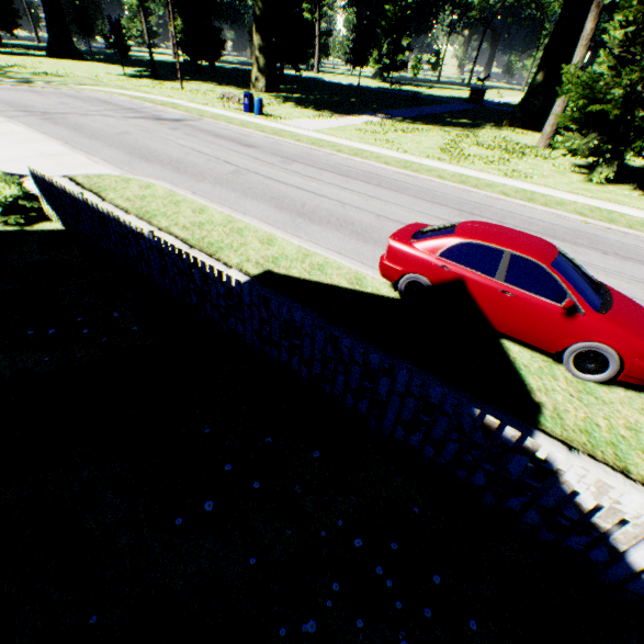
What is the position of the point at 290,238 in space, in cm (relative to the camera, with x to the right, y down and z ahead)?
(-83, -217, 902)

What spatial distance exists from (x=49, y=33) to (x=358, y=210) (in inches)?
2434

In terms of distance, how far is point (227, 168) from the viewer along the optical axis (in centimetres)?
1376

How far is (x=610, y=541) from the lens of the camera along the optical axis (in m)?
3.29

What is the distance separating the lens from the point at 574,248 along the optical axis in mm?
10384

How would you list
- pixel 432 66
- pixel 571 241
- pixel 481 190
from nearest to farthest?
pixel 571 241
pixel 481 190
pixel 432 66

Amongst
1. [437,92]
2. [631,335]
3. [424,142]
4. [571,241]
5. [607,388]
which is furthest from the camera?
[437,92]

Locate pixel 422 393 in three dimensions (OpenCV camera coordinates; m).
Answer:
(1.12, 0.79, 3.93)

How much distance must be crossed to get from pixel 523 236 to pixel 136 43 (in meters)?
103

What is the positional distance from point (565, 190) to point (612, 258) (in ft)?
23.7

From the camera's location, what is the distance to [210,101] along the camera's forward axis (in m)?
27.8

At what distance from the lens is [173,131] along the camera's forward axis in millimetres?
18227

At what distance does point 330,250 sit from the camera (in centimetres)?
894

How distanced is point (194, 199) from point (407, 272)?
7321mm

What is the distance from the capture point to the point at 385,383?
4.15m

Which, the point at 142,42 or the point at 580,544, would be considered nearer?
the point at 580,544

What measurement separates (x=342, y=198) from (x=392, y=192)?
2210 millimetres

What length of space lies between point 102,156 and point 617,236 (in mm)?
18717

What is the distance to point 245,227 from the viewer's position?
30.6ft

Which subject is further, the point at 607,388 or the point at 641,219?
the point at 641,219

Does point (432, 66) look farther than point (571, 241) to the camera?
Yes

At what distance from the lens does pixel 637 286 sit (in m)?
8.80

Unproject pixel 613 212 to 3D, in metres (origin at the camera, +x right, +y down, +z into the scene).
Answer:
(10.94, -4.14, 13.21)
